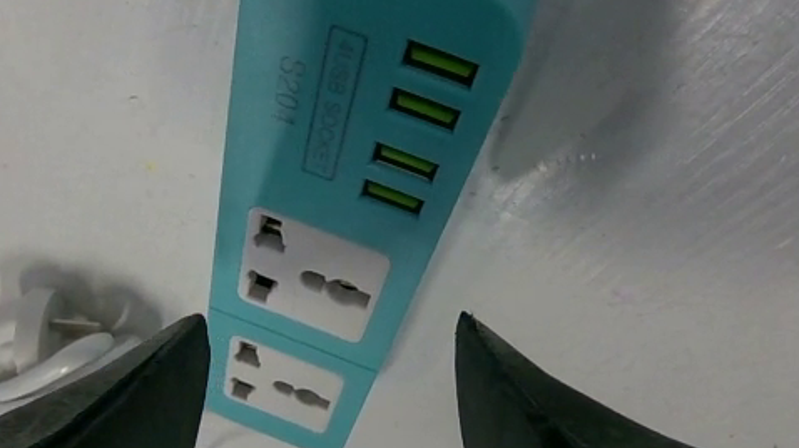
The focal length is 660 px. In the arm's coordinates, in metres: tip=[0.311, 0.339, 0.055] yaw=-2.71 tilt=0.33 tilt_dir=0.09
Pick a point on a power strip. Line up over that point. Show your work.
Power strip: at (390, 0)
Where the gripper would land: (345, 302)
Gap right in the image ≈ 0.009 m
Gap up in the image ≈ 0.074 m
Image right, in the arm's axes = (cos(yaw), sin(yaw)) = (cos(-2.71), sin(-2.71)) = (-0.908, -0.418)
Image up, in the arm's axes = (-sin(yaw), cos(yaw)) = (0.418, -0.908)
Move = gap right * image right + gap up * image up = 0.009 * (-0.908, -0.418) + 0.074 * (0.418, -0.908) = (0.023, -0.071) m
Target = tip + move = (0.311, 0.339) + (0.023, -0.071) = (0.334, 0.268) m
Distance to move = sqrt(0.023^2 + (-0.071)^2) = 0.075 m
Lined up before moving (within 0.02 m)? 0.075 >= 0.02, so no
